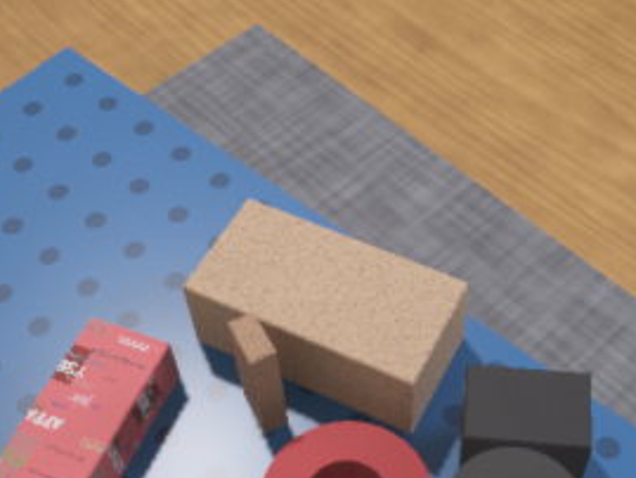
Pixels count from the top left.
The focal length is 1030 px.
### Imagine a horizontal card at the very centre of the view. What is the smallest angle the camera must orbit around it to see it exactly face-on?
approx. 39 degrees

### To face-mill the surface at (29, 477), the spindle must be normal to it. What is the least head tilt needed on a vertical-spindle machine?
approx. 0 degrees

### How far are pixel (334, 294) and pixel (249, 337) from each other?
approx. 0.04 metres

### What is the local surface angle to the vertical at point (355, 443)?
approx. 90 degrees

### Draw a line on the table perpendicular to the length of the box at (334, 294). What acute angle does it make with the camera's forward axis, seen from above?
approx. 29 degrees

